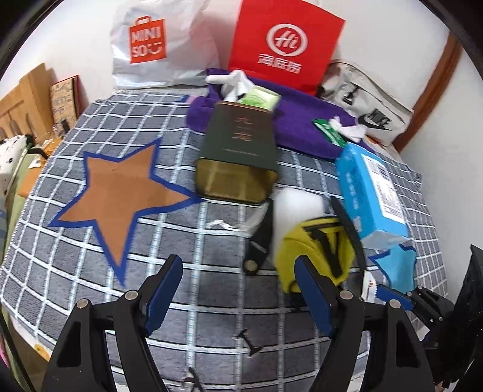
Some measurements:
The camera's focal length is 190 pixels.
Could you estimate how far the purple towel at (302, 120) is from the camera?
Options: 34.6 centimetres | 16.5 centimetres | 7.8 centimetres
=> 34.6 centimetres
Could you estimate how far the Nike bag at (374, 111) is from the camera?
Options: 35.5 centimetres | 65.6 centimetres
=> 35.5 centimetres
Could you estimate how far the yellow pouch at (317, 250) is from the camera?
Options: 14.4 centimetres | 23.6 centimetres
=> 14.4 centimetres
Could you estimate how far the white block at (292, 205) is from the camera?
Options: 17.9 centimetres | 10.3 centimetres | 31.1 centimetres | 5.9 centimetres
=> 17.9 centimetres
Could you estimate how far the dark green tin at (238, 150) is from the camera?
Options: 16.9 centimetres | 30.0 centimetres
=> 16.9 centimetres
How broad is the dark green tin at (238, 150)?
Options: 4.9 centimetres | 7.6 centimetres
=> 7.6 centimetres
